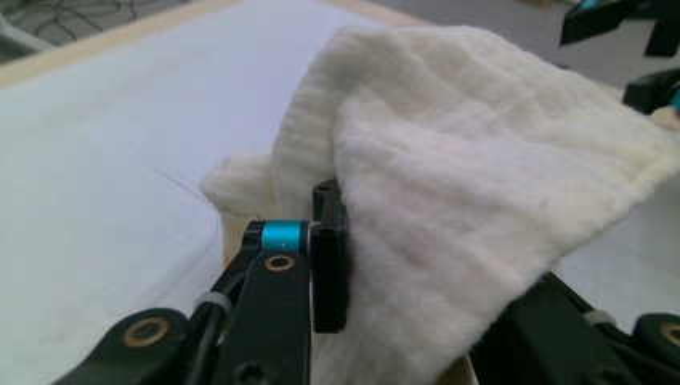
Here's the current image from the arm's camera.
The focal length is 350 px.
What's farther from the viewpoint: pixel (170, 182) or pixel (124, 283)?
pixel (170, 182)
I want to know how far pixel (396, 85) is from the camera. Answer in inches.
4.2 inches
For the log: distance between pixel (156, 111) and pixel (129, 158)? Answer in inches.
2.1 inches
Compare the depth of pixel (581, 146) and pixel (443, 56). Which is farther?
pixel (443, 56)
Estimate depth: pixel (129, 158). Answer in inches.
9.4 inches
